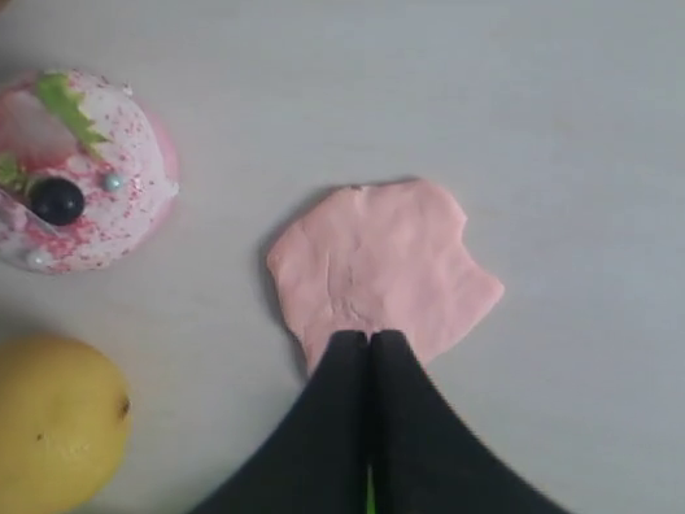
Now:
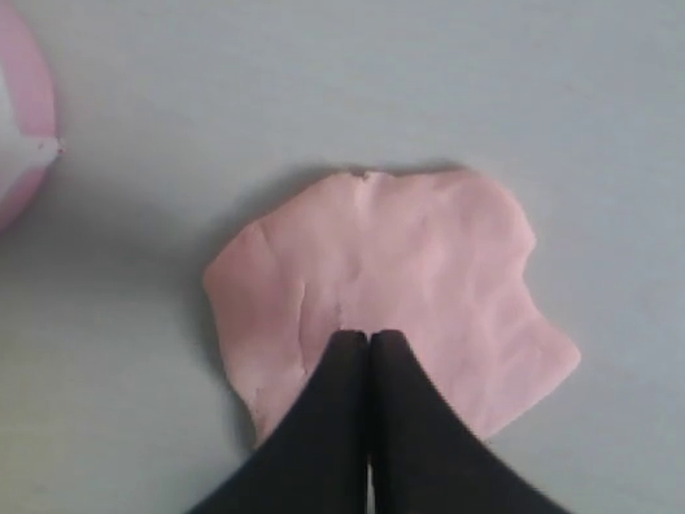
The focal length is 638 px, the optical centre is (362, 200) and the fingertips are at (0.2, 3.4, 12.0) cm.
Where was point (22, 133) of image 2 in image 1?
[166, 176]
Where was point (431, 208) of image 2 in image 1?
[401, 203]
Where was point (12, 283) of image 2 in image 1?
[151, 273]
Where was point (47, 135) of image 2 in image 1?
[175, 179]
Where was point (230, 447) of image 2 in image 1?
[289, 373]
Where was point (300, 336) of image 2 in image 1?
[328, 288]
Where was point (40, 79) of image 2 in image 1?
[170, 148]
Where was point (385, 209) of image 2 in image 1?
[373, 207]
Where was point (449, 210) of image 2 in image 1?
[412, 204]
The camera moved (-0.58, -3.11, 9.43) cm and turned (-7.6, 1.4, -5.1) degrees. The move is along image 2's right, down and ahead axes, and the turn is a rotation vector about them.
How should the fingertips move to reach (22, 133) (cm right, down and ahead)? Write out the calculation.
Match in image 1: (166, 176)
Lens distortion: small
Corrected for the turn = (166, 176) rotated by (7.6, -1.4, 5.1) degrees = (152, 71)
Disparity in x = 152 − 22 = 130 px
Pixels from centre = 152 − 362 = -210 px
Depth = (focal length × move right − pixels from centre × move ahead) ÷ disparity = (638 × (-0.58) − (-210) × 9.43) ÷ 130 = (-370.04 − (-1980.3)) ÷ 130 = 1610.26 ÷ 130 = 12.4 cm
Right of the camera = (x − centre x) × depth ÷ focal length = (22 − 362) × 12.4 ÷ 638 = -6.6 cm
Down from the camera = (y − centre y) × depth ÷ focal length = (133 − 200) × 12.4 ÷ 638 = -1.3 cm
Offset = (right, down, depth) − fingertips = (-6.6, -1.3, 12.4) − (0.2, 3.4, 12.0) = (-6.8, -4.7, 0.4) cm
Is that point where the fingertips would close? no
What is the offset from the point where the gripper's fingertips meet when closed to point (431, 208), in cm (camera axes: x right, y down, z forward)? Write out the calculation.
Match in image 1: (401, 203)
Lens distortion: small
Corrected for the turn = (401, 203) rotated by (7.6, -1.4, 5.1) degrees = (389, 121)
Disparity in y = 121 − 208 = -87 px
Pixels from centre = 121 − 200 = -79 px
Depth = (focal length × move down − pixels from centre × move ahead) ÷ disparity = (638 × (-3.11) − (-79) × 9.43) ÷ (-87) = (-1984.18 − (-744.97)) ÷ (-87) = -1239.21 ÷ (-87) = 14.2 cm
Right of the camera = (x − centre x) × depth ÷ focal length = (431 − 362) × 14.2 ÷ 638 = 1.5 cm
Down from the camera = (y − centre y) × depth ÷ focal length = (208 − 200) × 14.2 ÷ 638 = 0.2 cm
Offset = (right, down, depth) − fingertips = (1.5, 0.2, 14.2) − (0.2, 3.4, 12.0) = (1.3, -3.2, 2.2) cm
Is that point where the fingertips would close? no
